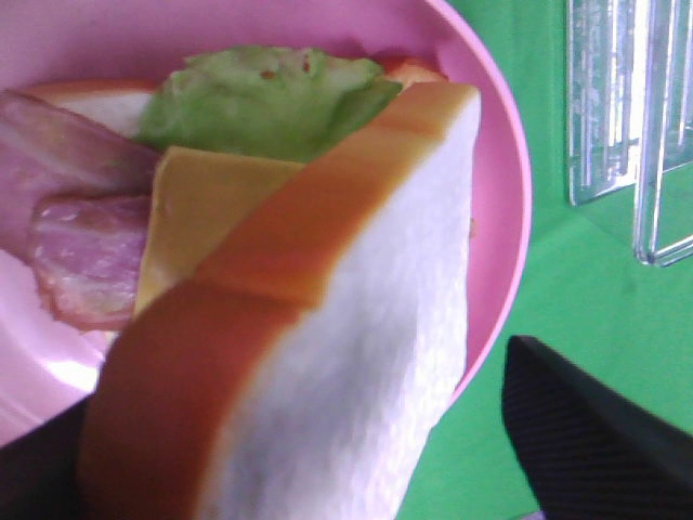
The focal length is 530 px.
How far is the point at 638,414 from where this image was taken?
8.6 cm

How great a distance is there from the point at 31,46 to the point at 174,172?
4.8 centimetres

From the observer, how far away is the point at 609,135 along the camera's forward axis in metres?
0.236

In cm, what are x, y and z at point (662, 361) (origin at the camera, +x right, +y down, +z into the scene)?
(19.3, 7.6, 32.7)

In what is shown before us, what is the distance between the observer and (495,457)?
305 mm

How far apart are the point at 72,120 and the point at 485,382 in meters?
0.226

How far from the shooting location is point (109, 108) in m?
0.142

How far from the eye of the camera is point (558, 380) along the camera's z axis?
0.096 meters

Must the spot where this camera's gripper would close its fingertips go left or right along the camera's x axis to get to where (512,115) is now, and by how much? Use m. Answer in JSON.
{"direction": "right", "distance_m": 0.056}

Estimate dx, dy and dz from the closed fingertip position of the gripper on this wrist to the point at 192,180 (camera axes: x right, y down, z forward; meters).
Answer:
(-0.040, -0.047, 0.022)

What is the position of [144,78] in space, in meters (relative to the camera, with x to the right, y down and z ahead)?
(-0.057, -0.045, 0.153)

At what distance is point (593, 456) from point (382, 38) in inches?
5.31

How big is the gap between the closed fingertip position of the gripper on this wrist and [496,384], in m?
0.185

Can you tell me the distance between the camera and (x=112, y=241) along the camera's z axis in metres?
0.149

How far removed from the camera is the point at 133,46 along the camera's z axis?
0.487ft

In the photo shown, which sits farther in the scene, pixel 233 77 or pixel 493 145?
pixel 493 145

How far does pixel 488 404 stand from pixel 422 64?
0.192m

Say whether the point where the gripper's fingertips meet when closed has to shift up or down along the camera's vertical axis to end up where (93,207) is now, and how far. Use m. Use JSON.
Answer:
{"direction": "up", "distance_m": 0.039}

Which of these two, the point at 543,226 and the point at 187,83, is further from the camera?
the point at 543,226

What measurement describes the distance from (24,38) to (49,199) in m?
0.041

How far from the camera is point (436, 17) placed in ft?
0.522

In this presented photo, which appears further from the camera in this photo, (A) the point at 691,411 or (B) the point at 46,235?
(A) the point at 691,411

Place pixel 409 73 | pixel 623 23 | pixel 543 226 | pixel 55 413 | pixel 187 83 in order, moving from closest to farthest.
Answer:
1. pixel 187 83
2. pixel 409 73
3. pixel 55 413
4. pixel 623 23
5. pixel 543 226

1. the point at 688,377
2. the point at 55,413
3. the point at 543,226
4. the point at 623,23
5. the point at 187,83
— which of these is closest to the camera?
the point at 187,83

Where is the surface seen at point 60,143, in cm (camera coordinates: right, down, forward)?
(-7.2, -2.4, 13.8)

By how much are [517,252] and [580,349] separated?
12.1 centimetres

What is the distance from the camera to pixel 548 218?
0.248m
